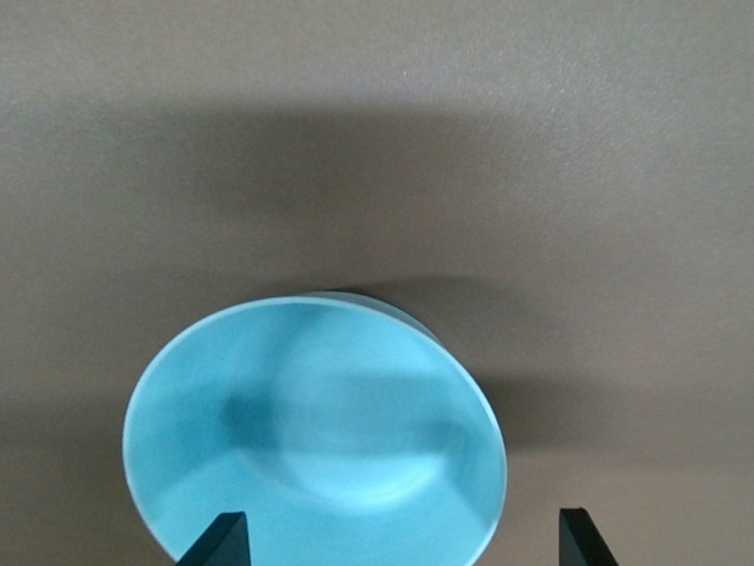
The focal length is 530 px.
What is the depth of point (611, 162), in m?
0.175
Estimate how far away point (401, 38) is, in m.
0.163
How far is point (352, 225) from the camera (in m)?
0.183
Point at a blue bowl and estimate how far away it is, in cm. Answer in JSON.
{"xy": [307, 458], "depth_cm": 21.1}
